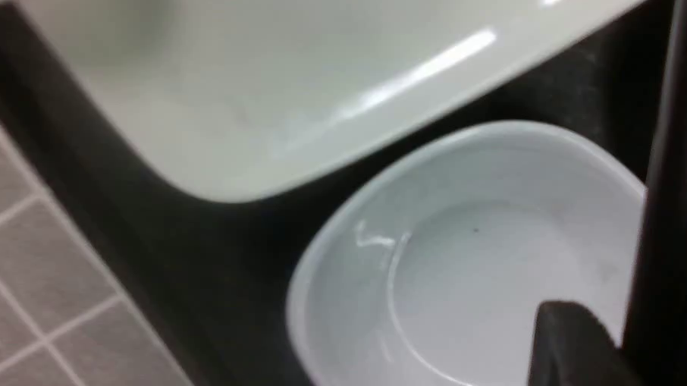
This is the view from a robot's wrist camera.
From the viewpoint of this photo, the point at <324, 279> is 23.5 cm away.
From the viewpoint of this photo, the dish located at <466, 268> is 24.1 cm away.
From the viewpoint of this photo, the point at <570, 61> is 21.5 cm away.
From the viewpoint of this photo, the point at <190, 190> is 22.5 cm away.
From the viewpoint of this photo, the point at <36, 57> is 22.9 cm away.
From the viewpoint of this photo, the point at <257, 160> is 21.9 cm away.
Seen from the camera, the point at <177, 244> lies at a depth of 24.8 cm.
